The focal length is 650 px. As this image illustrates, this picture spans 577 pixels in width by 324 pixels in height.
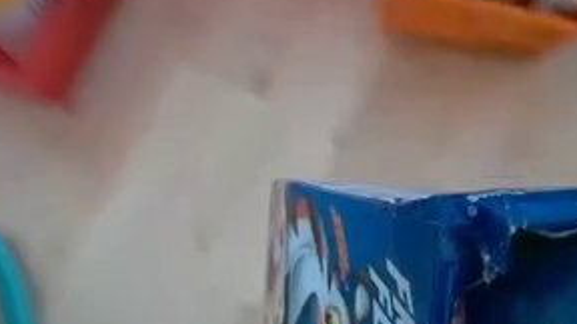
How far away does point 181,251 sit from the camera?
322mm

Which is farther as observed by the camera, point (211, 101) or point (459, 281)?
point (211, 101)

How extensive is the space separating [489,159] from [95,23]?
21.5 cm

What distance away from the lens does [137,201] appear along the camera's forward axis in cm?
33.4

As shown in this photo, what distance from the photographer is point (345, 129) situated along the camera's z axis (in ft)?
1.109

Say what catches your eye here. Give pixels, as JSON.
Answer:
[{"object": "blue box", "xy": [471, 319]}]

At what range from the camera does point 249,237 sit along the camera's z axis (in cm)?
32.2

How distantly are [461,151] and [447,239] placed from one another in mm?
250

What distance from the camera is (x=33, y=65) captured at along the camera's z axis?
311mm

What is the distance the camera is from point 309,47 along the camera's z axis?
0.357 m

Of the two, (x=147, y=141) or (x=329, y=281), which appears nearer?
(x=329, y=281)

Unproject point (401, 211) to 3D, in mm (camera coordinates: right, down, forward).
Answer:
(18, 8, 102)

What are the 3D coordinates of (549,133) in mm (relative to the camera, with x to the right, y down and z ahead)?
(136, -16, 328)

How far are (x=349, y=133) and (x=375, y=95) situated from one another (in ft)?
0.084

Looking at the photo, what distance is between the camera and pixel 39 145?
0.349 metres

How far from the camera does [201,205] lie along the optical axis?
33.0 centimetres

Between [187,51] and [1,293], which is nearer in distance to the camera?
[1,293]

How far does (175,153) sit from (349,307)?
234 mm
